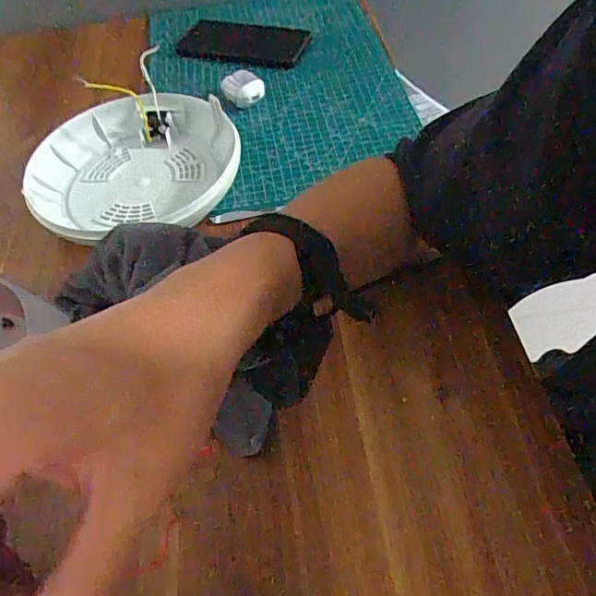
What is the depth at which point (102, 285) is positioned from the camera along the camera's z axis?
412 millimetres

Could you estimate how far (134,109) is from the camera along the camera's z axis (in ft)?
1.80

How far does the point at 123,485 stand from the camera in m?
0.16

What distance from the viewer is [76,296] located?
41.3 cm

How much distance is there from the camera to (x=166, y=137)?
21.21 inches

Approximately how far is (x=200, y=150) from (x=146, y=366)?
1.330 ft

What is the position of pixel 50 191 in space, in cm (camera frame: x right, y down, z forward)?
(-24.5, -10.5, 50.7)

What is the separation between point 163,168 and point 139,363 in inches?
15.56

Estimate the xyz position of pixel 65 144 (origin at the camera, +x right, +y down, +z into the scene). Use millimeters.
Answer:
(-242, -160, 535)

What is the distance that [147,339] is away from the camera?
0.566 feet

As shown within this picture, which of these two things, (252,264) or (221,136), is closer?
(252,264)

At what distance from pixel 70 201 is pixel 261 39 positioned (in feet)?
1.18

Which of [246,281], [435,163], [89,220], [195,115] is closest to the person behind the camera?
[246,281]

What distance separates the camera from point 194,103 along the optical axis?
21.06 inches

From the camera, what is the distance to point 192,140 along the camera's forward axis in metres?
0.54

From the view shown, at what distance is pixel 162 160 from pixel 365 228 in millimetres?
269

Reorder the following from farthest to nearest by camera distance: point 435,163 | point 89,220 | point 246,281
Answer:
point 89,220 > point 435,163 > point 246,281

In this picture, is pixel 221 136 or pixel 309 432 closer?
pixel 309 432

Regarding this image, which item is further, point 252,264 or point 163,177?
point 163,177

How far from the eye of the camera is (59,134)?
1.737ft

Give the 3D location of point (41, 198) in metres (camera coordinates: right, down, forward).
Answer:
(-0.246, -0.095, 0.491)

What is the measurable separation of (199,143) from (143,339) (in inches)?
15.94

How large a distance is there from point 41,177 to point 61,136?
53mm
